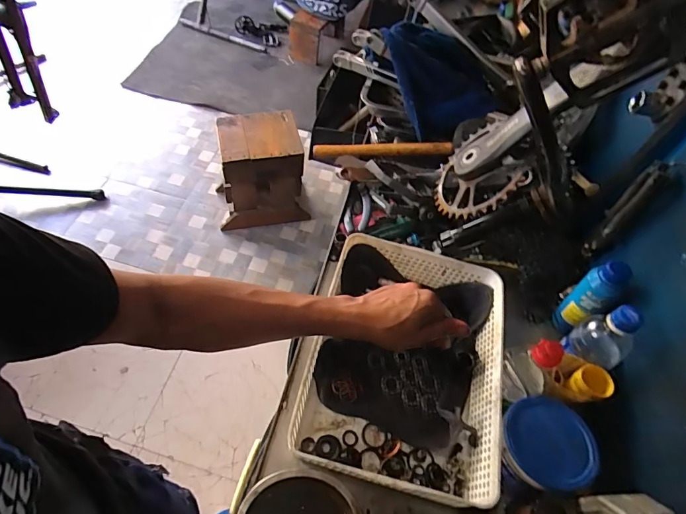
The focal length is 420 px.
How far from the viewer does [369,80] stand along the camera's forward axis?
0.902 m

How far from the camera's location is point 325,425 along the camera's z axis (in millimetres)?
570

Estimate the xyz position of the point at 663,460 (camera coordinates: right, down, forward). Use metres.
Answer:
(0.355, 0.227, 0.506)

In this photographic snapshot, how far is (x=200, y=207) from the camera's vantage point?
182.3 centimetres

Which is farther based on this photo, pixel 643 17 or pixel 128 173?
pixel 128 173

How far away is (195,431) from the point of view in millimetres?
1306

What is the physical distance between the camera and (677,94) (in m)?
0.636

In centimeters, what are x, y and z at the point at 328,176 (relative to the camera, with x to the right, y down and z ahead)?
(-7.6, -38.2, 199.5)

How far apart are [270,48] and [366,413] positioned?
240.9 centimetres

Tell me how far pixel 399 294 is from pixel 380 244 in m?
0.172

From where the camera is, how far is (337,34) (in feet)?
8.653

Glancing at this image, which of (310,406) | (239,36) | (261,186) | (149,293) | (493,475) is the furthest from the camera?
(239,36)

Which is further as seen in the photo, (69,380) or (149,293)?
(69,380)

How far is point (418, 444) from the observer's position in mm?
570

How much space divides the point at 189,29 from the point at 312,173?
1338mm

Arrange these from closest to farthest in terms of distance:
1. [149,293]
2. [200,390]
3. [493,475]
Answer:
[149,293] → [493,475] → [200,390]

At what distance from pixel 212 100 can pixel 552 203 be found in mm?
2152

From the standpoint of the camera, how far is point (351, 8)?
233.7 cm

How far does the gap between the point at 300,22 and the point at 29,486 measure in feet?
8.513

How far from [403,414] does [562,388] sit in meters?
0.205

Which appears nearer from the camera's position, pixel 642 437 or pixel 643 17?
pixel 643 17

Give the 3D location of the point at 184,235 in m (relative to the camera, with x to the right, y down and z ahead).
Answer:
(-0.675, -0.092, 1.725)

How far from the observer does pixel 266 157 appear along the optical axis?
1.485m
